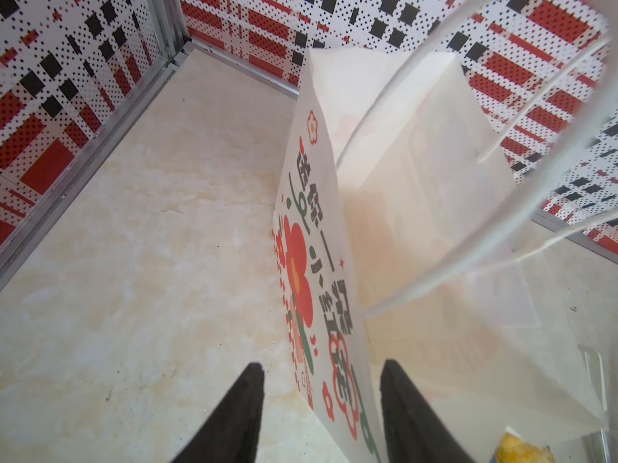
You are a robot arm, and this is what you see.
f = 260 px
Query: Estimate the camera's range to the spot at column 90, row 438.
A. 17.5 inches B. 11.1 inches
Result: B.
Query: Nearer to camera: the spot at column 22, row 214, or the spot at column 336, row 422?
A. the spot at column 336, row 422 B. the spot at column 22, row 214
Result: A.
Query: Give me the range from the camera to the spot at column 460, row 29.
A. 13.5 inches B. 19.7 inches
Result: A.
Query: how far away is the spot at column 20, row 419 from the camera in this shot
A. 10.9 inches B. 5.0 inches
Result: A.
